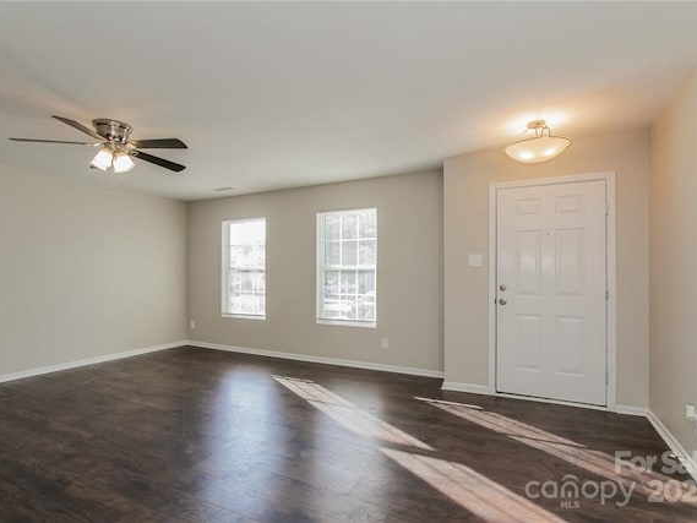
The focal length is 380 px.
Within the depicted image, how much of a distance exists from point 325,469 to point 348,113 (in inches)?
99.3

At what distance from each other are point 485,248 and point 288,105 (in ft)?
7.75

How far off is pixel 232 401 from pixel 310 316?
1891 millimetres

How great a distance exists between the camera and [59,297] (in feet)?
15.9

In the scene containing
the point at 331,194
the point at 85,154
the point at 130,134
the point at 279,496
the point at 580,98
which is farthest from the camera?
the point at 331,194

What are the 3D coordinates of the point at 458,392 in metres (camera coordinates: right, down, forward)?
(1.14, 1.35, 3.90)

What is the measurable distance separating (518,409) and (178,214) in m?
5.78

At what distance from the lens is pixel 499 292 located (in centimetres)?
382

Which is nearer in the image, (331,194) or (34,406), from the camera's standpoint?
(34,406)

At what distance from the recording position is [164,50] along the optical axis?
6.86 feet

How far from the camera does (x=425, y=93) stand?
8.57 ft

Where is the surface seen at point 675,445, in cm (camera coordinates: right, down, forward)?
(226, 127, 261)

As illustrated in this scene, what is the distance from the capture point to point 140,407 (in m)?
3.51

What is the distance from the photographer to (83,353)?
5.10 metres

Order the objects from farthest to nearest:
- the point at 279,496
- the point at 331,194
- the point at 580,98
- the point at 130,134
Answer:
1. the point at 331,194
2. the point at 130,134
3. the point at 580,98
4. the point at 279,496

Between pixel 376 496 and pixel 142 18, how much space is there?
274cm

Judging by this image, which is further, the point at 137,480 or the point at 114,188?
the point at 114,188

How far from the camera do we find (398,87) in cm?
253

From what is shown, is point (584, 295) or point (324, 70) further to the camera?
point (584, 295)

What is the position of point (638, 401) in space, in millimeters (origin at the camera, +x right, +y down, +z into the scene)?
(2516, 1211, 3277)

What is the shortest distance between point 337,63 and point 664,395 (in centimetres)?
336

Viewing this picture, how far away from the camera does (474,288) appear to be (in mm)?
3920

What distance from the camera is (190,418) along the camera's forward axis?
3242mm
